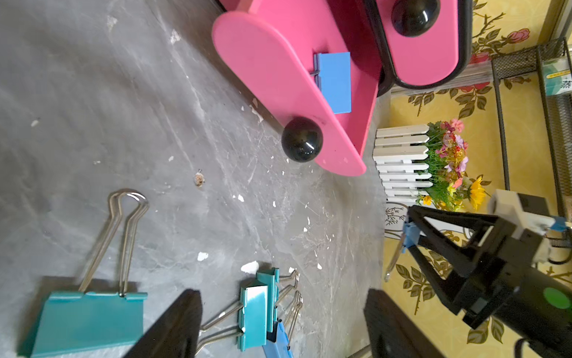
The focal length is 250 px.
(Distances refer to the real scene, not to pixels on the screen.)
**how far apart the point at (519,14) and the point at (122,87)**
approx. 85.5 centimeters

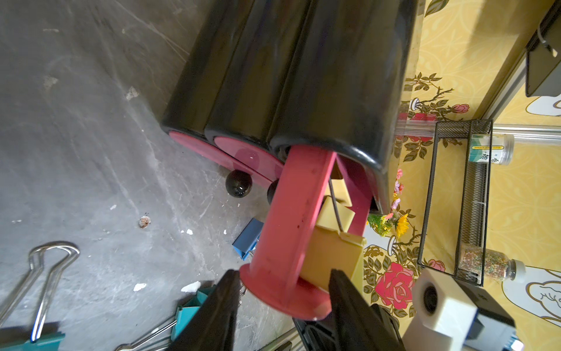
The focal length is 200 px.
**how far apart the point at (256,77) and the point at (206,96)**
approx. 4.8 centimeters

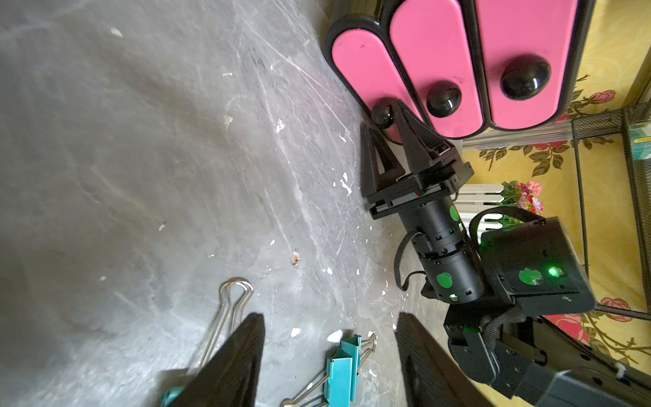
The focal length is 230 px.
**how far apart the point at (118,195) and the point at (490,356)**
approx. 30.9 centimeters

